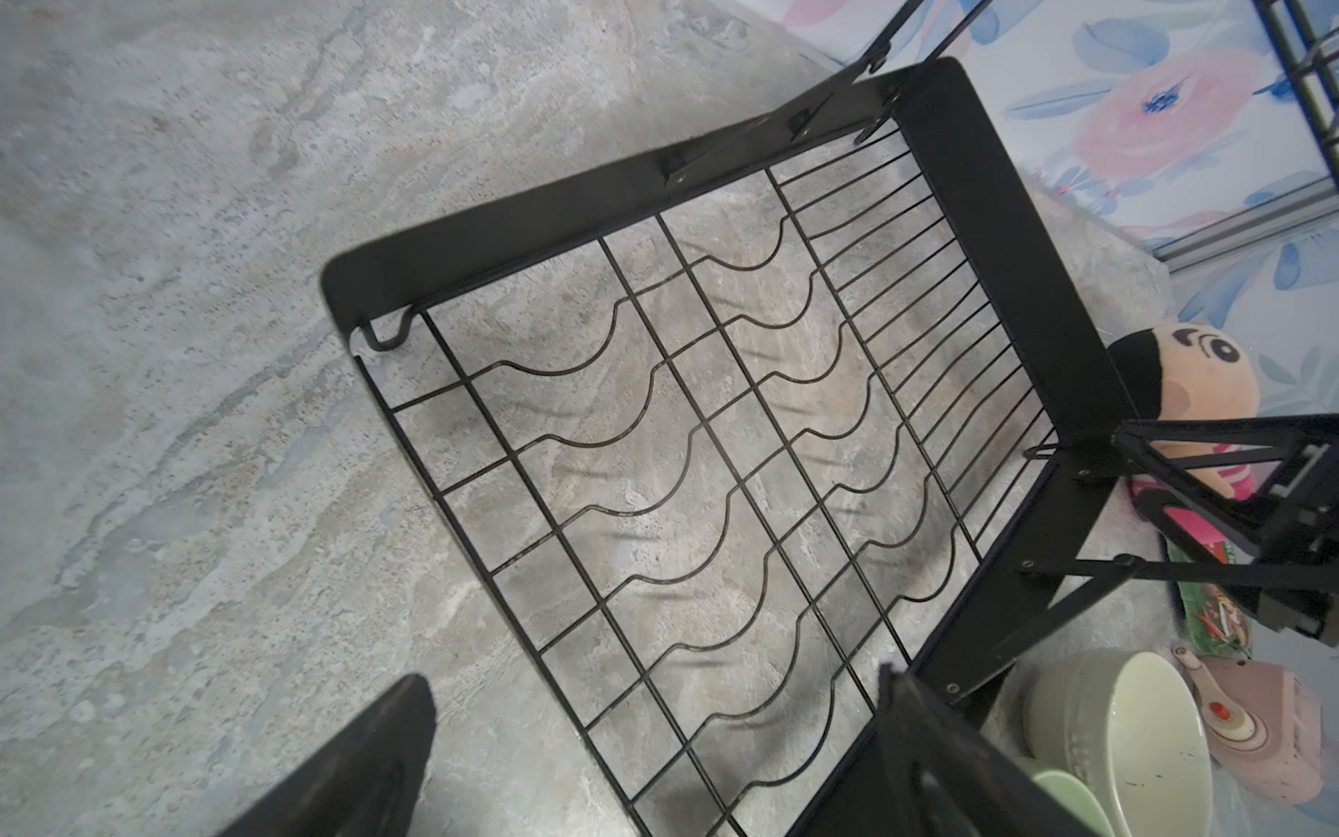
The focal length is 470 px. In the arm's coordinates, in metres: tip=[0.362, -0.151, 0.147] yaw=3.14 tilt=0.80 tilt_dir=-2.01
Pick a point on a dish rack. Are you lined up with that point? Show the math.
Dish rack: at (746, 388)
Where the gripper would land if lowered straight down: (544, 614)
Offset right in the image ≈ 0.107 m
Offset up in the image ≈ 0.110 m
Image right, in the arm's axes = (cos(yaw), sin(yaw)) = (cos(3.14), sin(3.14)) = (-1.000, 0.002)
Image up, in the arm's axes = (-sin(yaw), cos(yaw)) = (-0.002, -1.000)
Move = offset right × image right + offset up × image up = 0.107 × (-1.000, 0.002) + 0.110 × (-0.002, -1.000) = (-0.107, -0.110) m
Target = tip + move = (0.362, -0.151) + (-0.107, -0.110) = (0.255, -0.261) m
Distance to move = √((-0.107)² + (-0.110)²) = 0.153 m
Lined up (within 0.02 m)? 0.153 ≥ 0.02, so no
